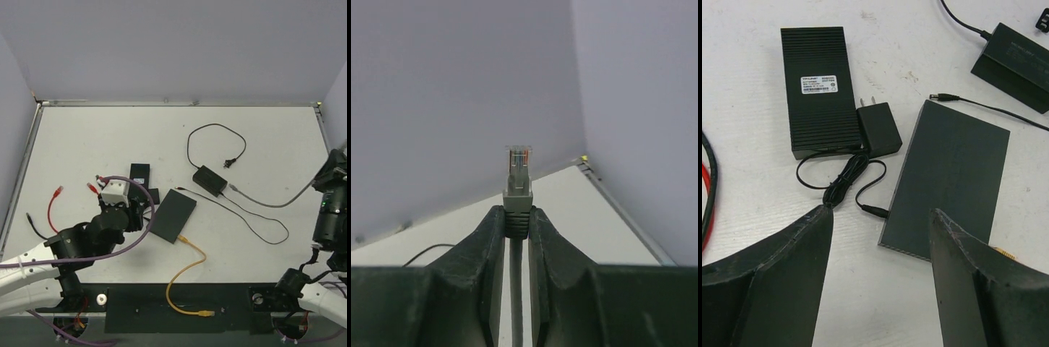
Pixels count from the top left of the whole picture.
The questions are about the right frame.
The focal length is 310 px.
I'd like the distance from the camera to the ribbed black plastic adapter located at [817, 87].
Approx. 13 inches
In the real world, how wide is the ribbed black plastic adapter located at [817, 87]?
Approx. 3 inches
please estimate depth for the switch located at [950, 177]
Approx. 12 inches
